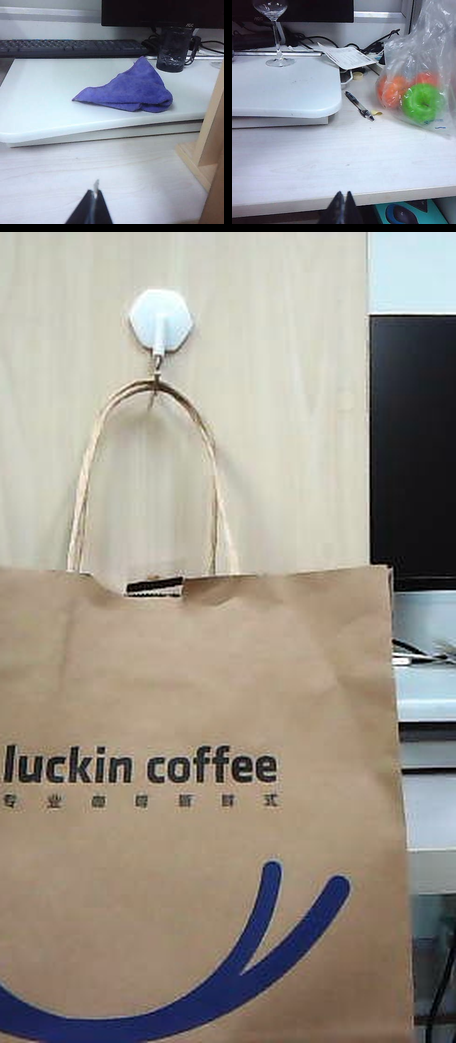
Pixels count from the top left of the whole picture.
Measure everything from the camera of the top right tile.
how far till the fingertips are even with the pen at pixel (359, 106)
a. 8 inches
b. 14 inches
b. 14 inches
